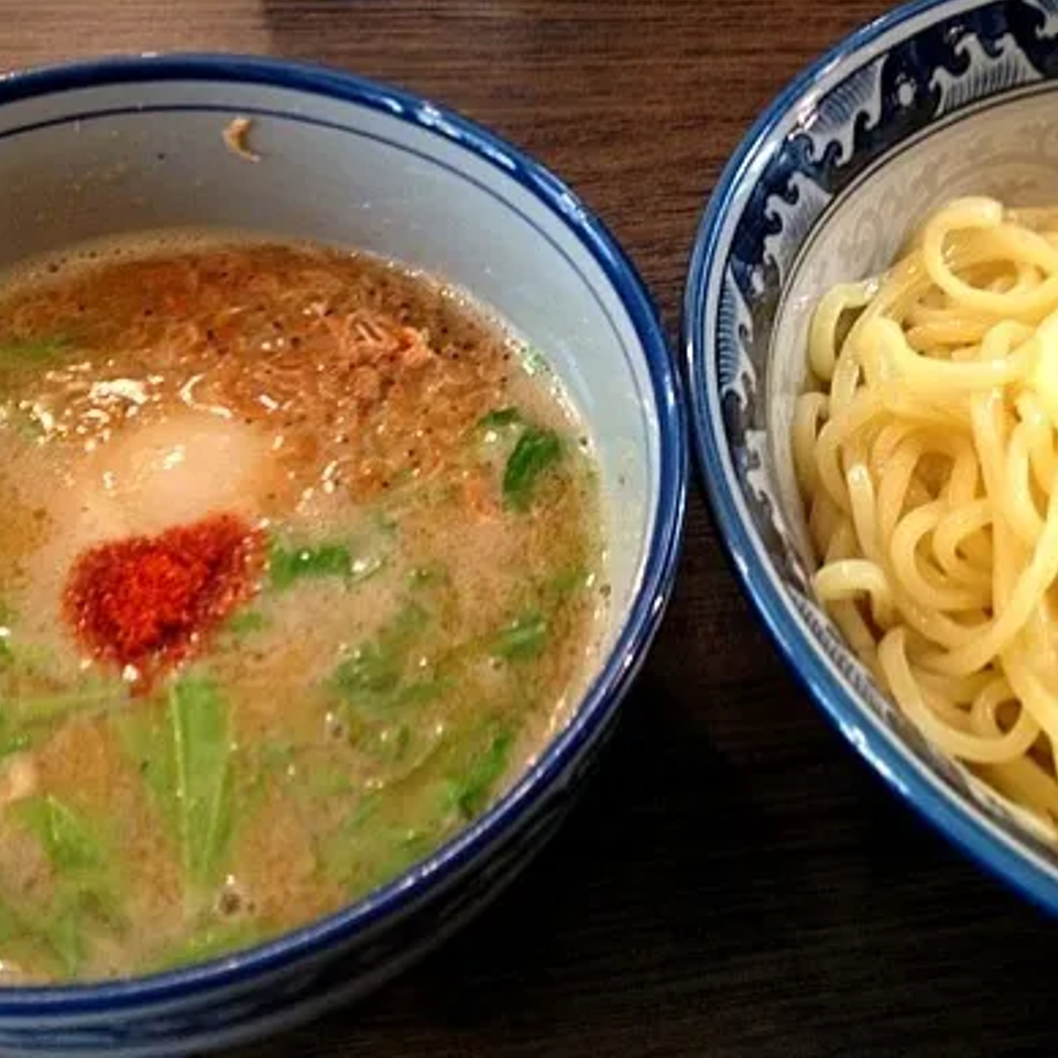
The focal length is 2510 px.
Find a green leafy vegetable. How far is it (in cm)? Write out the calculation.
Location: (194, 778)
Edge pixels: (189, 677), (203, 895)
Span in the image = √((203 - 189)² + (895 - 677)²) = 218 px
Actual span ≈ 3.5 cm
Distance = focal length · actual span / span in the image = 2510 · 3.5 / 218 = 40.3 cm
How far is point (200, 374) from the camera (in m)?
0.452
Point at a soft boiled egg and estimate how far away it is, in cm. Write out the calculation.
Location: (134, 492)
Edge pixels: (28, 538), (274, 437)
Span in the image = √((274 - 28)² + (538 - 437)²) = 266 px
Actual span ≈ 4.6 cm
Distance = focal length · actual span / span in the image = 2510 · 4.6 / 266 = 43.4 cm
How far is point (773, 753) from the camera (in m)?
0.443
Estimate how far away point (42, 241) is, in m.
0.464
